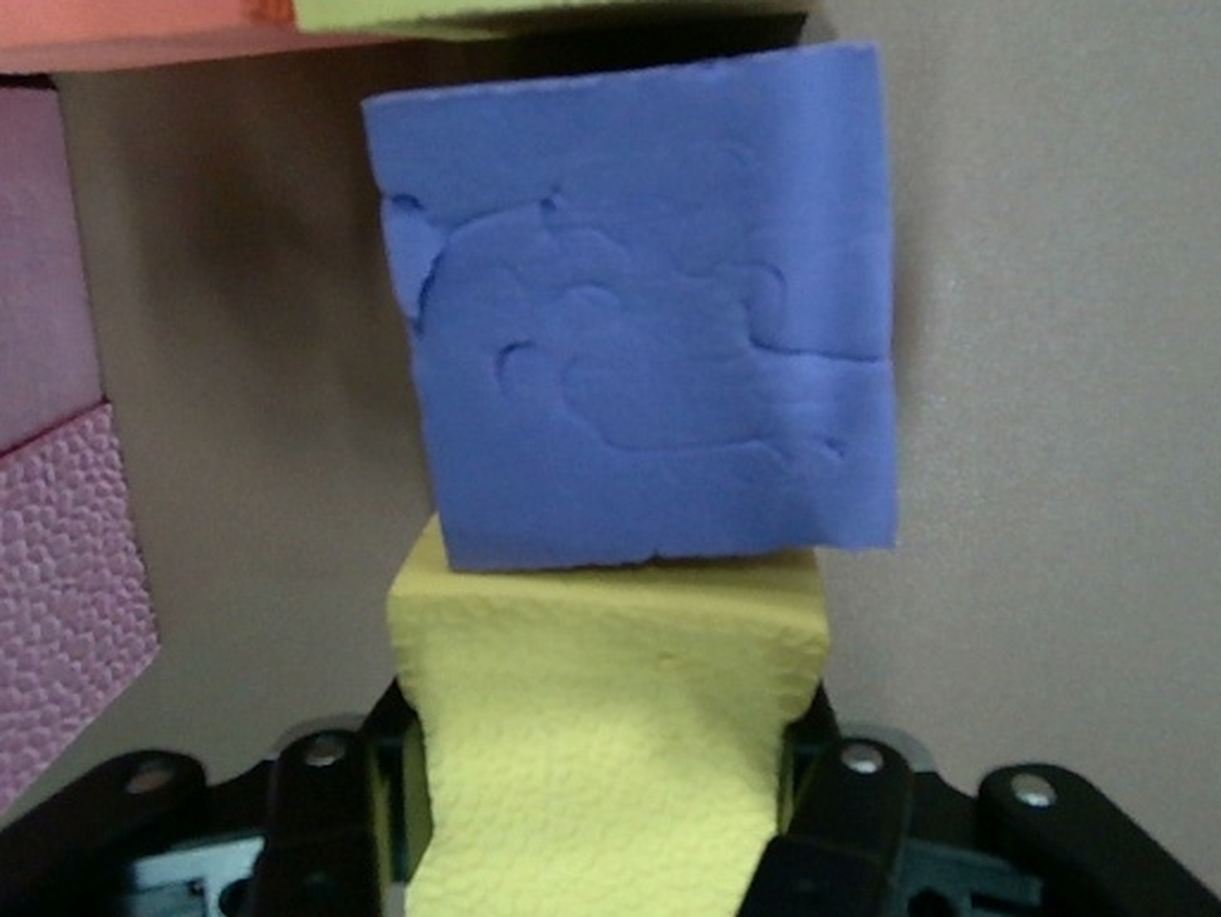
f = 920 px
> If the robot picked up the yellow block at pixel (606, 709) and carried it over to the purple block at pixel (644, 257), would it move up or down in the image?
Up
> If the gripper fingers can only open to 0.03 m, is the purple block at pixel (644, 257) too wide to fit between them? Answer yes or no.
Yes
